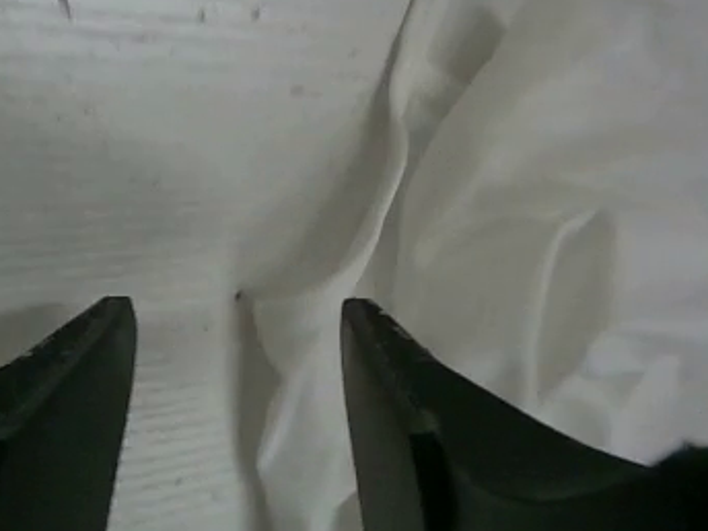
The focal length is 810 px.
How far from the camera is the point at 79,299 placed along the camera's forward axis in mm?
156

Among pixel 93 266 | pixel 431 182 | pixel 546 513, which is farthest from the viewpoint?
pixel 431 182

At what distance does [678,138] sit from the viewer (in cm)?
28.9

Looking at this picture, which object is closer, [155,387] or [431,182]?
[155,387]

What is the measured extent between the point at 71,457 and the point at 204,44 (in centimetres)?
9.5

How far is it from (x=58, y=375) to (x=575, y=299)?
18.5 centimetres

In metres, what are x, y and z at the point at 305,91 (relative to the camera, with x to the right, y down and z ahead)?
(-0.011, -0.040, 0.185)

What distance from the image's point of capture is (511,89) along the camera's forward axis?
0.227 meters

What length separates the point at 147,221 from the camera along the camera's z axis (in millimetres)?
164

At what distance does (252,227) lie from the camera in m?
0.181

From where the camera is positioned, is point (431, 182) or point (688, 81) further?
point (688, 81)

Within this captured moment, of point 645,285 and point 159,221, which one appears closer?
point 159,221

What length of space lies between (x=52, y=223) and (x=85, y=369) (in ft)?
0.159

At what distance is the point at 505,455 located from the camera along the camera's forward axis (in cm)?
7.8

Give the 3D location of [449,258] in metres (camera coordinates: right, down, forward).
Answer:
(0.025, -0.002, 0.220)

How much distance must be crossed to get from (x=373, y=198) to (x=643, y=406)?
0.140m

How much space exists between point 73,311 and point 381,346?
0.072m

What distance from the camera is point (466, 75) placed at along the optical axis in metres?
0.218

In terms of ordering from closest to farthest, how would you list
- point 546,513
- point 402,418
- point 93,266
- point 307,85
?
1. point 546,513
2. point 402,418
3. point 93,266
4. point 307,85

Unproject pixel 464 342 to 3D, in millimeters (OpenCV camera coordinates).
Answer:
(29, 21, 224)

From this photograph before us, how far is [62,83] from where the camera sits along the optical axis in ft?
0.483

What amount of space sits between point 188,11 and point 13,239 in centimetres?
5.9

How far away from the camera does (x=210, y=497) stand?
185mm
